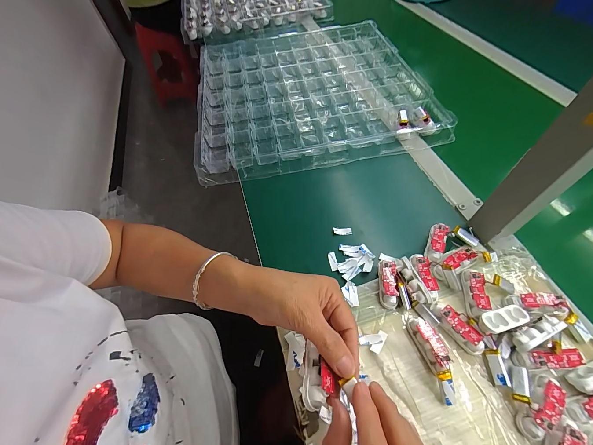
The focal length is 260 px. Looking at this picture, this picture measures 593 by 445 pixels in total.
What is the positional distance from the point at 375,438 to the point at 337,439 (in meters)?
0.029

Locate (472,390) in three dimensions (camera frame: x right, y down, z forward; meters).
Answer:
(0.181, 0.173, 0.264)

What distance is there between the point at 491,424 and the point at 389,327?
0.120 metres

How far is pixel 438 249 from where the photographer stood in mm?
334

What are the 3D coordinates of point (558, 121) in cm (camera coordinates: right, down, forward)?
(24.0, -9.3, 23.6)

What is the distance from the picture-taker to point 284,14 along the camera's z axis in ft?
2.598

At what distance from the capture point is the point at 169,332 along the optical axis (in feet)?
1.298

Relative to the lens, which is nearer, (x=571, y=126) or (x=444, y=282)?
(x=571, y=126)

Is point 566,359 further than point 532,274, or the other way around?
point 532,274

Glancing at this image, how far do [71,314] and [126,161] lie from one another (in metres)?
1.723

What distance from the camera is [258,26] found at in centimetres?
79.4

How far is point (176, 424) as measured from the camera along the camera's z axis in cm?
28.5

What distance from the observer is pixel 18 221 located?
217 millimetres

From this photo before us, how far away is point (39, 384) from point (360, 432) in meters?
0.212

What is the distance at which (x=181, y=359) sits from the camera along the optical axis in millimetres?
356

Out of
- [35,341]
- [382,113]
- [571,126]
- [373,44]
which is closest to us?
[35,341]

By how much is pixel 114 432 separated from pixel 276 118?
52.3 cm

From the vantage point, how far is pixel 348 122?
502mm

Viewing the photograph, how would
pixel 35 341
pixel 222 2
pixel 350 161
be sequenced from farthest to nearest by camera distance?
pixel 222 2 > pixel 350 161 > pixel 35 341

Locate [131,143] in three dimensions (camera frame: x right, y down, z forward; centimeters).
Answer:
(-107.6, -51.9, 167.6)

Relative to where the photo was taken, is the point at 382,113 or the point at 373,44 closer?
the point at 382,113

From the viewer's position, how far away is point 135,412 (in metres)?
0.227

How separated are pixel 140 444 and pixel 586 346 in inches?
17.70
